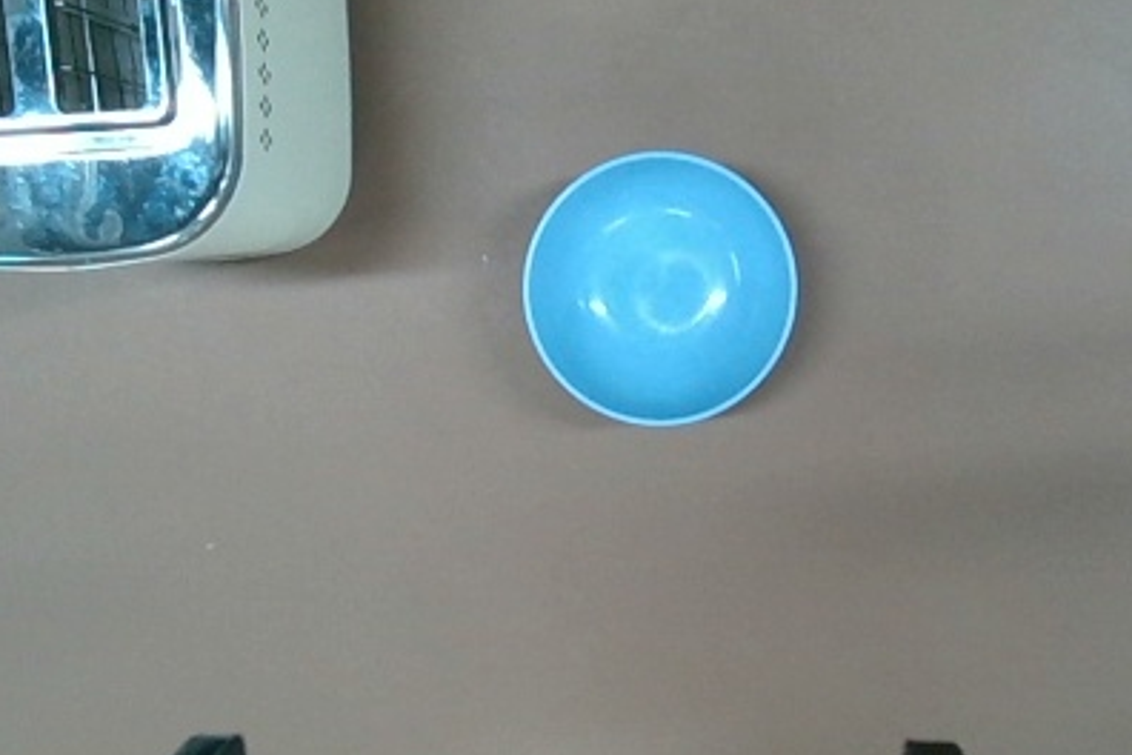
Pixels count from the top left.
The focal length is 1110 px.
Operator: Range to the blue bowl near x=664, y=284 in inches? Return JSON.
Robot: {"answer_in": 23.0}
Operator: How wide should I open the fingers to get around the blue bowl near x=664, y=284 in inches? Return JSON.
Robot: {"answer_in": 5.4}
